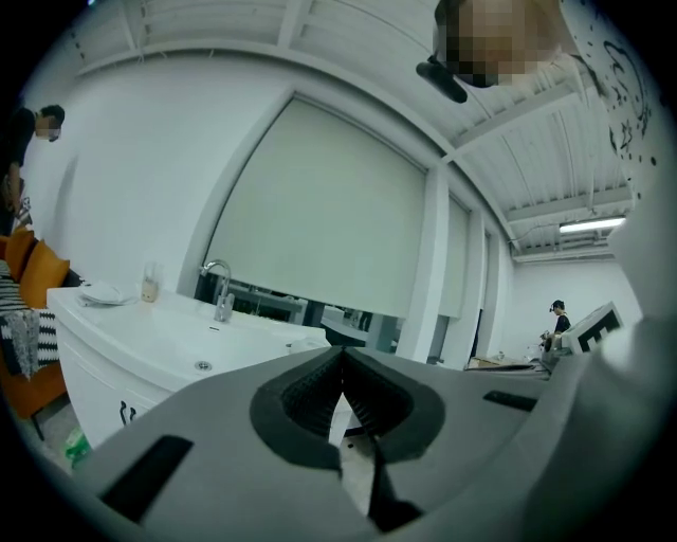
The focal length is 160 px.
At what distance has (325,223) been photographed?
103.0cm

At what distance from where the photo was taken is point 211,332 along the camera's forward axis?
48.2 centimetres

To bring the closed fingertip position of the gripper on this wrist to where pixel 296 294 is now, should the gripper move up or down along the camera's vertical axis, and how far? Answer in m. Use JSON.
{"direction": "down", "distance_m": 0.094}

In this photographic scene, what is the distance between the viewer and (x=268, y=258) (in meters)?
0.885

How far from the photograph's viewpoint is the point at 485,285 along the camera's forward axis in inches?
84.36

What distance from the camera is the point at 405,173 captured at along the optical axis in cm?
137.3

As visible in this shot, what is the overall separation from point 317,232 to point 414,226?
36.17 inches

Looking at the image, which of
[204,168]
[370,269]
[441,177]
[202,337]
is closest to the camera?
[202,337]

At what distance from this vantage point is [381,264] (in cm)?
120.2

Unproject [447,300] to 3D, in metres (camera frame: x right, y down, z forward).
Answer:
(1.221, 0.336, 1.608)

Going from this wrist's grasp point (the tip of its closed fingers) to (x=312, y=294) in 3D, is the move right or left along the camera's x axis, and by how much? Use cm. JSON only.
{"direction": "left", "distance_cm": 18.4}

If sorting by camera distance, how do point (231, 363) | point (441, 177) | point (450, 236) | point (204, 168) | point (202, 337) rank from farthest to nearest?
point (450, 236), point (441, 177), point (204, 168), point (202, 337), point (231, 363)

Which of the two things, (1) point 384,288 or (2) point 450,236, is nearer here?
(1) point 384,288

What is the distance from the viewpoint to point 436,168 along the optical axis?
1.414 metres

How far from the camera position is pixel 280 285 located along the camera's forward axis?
0.910 metres

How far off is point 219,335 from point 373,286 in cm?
98.4

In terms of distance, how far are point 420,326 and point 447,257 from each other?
3.101 feet

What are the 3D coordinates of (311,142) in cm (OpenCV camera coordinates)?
(-21.7, -96.1, 99.9)

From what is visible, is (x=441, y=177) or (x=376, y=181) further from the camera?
(x=441, y=177)

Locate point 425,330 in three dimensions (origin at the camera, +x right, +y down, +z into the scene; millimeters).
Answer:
(711, 504, 1199)

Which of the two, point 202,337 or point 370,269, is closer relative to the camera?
point 202,337

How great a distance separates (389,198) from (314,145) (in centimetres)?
73.7

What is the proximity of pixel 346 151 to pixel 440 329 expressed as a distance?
2293mm

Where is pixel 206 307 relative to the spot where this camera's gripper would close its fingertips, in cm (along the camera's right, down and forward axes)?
(-61.3, 11.4, 48.1)

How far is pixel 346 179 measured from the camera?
1105 mm

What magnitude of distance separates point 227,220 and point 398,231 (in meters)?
1.242

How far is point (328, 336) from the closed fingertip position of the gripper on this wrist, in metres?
1.689
